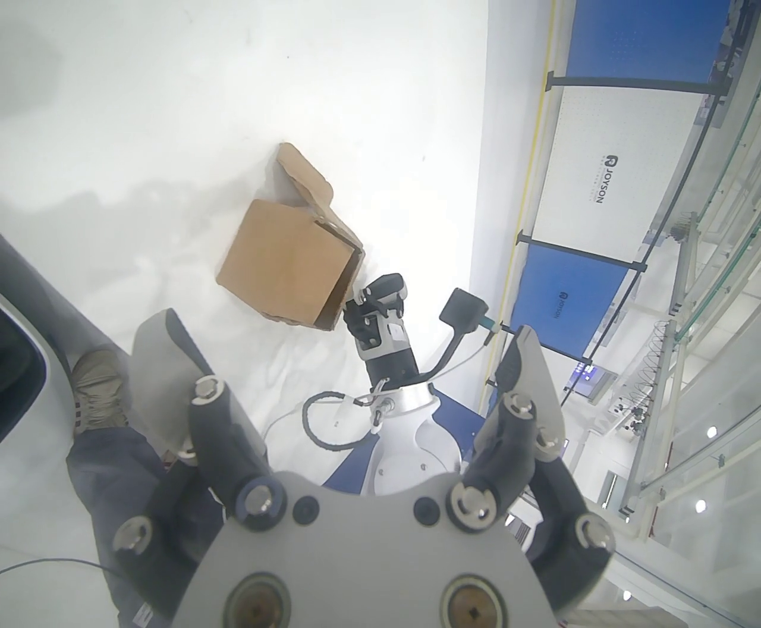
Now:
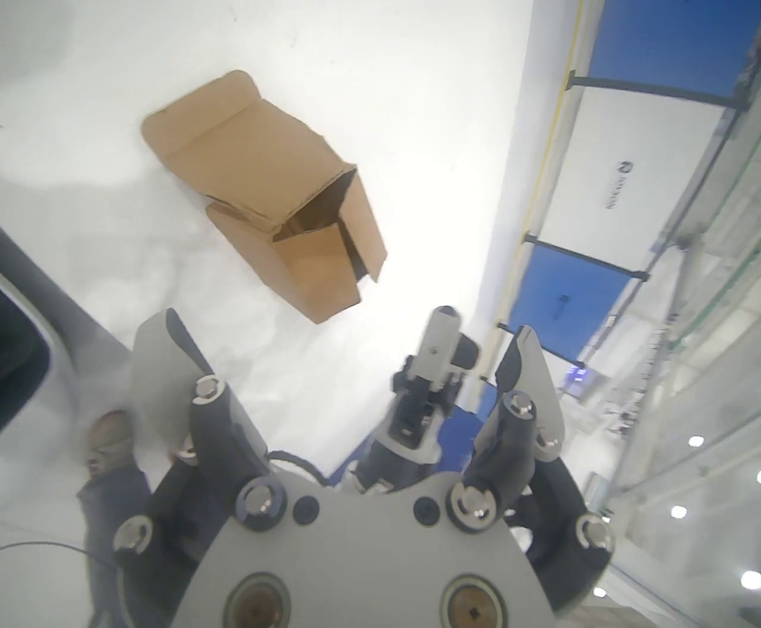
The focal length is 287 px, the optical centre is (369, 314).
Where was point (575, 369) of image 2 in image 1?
[582, 366]
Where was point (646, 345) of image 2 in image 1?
[651, 337]
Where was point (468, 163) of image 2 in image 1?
[437, 154]
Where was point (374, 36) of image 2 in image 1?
[324, 31]
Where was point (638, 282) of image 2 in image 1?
[636, 273]
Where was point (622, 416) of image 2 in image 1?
[633, 412]
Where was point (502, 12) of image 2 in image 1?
[455, 7]
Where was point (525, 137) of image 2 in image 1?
[509, 139]
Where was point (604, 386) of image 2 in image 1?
[613, 383]
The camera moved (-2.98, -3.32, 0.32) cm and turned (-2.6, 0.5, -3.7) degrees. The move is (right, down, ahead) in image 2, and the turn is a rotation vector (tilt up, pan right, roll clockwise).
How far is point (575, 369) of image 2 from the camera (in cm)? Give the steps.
In image 1: (582, 366)
Lens distortion: small
Corrected for the turn = (582, 366) rotated by (2.6, -0.5, 3.7) degrees = (573, 366)
Shift in y = 366 - 369 = -3 px, too small to triangulate
Depth by eye ≈ 363.6 cm
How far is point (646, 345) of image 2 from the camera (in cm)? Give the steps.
In image 1: (651, 337)
Lens distortion: too large to triangulate
Depth by eye ≈ 453.5 cm
